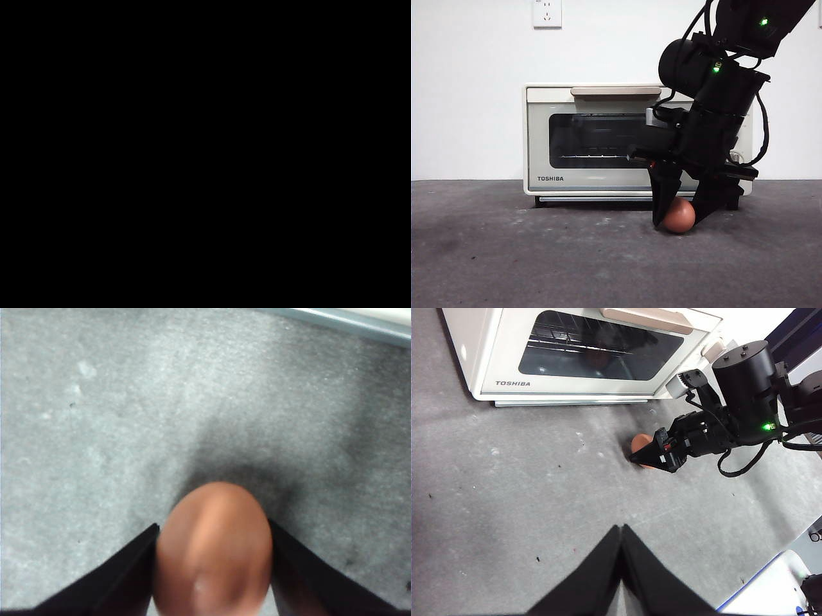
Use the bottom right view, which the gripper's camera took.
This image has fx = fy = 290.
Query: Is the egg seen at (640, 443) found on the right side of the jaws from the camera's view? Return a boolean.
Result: True
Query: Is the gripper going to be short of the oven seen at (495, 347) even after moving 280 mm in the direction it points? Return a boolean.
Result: False
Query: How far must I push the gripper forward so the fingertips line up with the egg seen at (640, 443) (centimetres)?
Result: 33.1 cm
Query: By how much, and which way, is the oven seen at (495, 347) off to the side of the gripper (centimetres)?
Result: Left 12.4 cm
